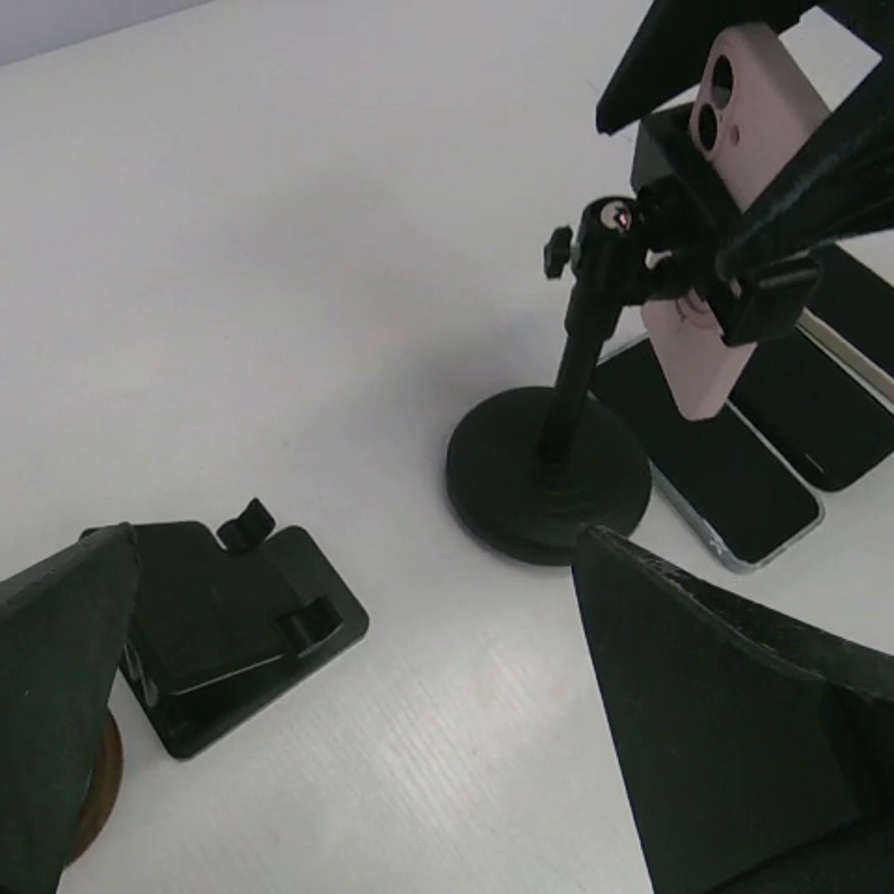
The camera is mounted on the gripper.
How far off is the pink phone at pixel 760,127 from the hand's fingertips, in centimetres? 19.3
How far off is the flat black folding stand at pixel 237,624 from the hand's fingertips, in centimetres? 14.2
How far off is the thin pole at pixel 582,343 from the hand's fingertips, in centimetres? 20.2
